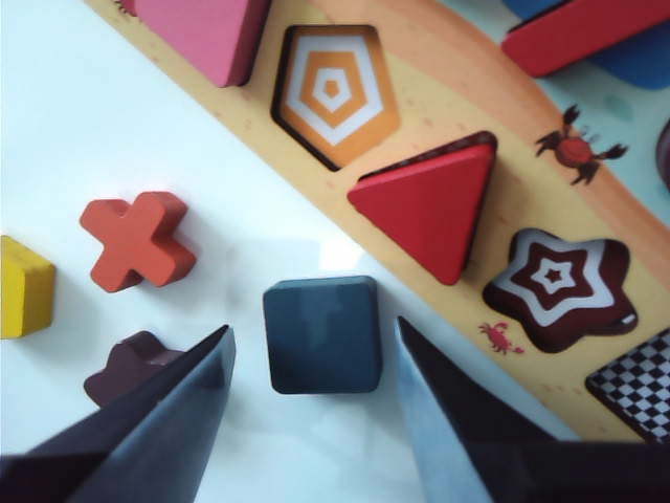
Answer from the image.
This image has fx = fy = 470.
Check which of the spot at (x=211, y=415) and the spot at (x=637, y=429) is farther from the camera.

the spot at (x=637, y=429)

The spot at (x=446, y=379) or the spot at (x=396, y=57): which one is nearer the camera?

the spot at (x=446, y=379)

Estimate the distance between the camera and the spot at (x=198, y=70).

about 13.6 cm

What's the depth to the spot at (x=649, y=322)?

about 11.6 cm

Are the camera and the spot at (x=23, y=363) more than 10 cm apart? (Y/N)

Y

